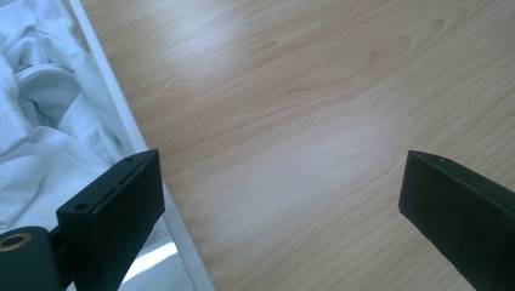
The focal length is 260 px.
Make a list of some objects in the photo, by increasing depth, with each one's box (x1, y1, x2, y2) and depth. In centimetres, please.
- white plastic box: [64, 0, 214, 291]; 16.3 cm
- white cloth: [0, 0, 132, 233]; 16.5 cm

